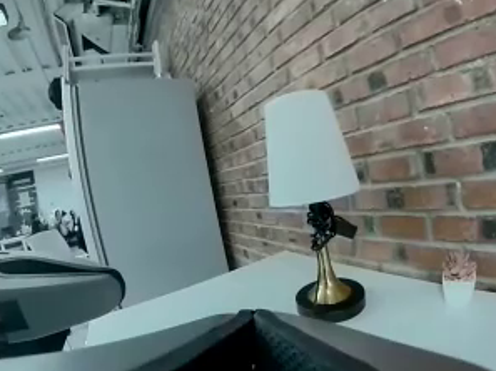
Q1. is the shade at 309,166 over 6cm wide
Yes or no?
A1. yes

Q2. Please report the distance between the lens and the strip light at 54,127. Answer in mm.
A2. 3111mm, roughly.

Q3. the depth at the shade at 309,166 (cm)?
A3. About 36.7cm from the camera.

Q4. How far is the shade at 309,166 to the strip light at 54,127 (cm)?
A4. Best guess: 417.0cm.

